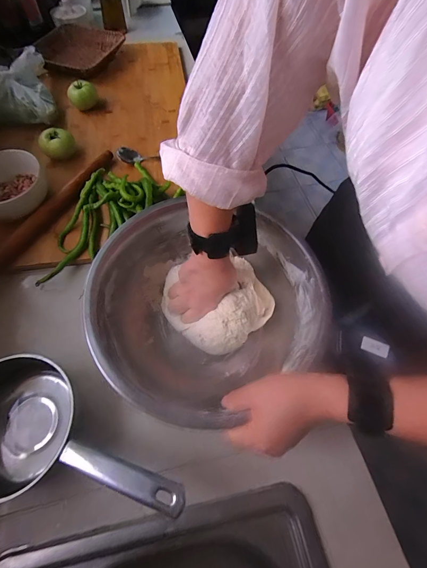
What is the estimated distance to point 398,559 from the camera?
1.363 ft

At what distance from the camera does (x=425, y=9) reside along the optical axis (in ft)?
0.41

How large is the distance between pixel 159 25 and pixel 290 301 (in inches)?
43.05

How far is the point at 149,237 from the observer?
483 millimetres

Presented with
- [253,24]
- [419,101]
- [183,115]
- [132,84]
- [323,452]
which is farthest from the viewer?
[132,84]

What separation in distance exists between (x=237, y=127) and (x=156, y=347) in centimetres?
34.1

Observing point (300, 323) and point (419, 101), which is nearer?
point (419, 101)

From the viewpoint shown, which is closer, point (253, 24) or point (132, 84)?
point (253, 24)

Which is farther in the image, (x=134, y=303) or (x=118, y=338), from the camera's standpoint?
(x=134, y=303)

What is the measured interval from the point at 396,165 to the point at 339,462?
1.341 feet

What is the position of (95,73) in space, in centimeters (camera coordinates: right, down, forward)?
(-32.6, -57.9, 74.1)

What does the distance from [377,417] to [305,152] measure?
1.266ft

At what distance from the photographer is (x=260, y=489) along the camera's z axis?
423mm

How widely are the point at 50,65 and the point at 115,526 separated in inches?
38.56

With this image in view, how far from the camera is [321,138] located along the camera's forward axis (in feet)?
1.56

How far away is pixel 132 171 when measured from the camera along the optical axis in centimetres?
62.7

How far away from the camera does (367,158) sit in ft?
0.62

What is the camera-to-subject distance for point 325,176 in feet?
1.66

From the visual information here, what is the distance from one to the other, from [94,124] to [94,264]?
0.47 metres

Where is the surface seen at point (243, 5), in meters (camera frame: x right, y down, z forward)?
(0.019, -0.177, 0.170)

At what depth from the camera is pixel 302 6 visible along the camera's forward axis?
0.16m

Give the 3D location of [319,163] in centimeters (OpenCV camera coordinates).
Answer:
(17.8, -20.7, 49.6)

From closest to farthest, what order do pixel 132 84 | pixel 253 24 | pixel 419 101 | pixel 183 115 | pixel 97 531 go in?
pixel 419 101 < pixel 253 24 < pixel 183 115 < pixel 97 531 < pixel 132 84
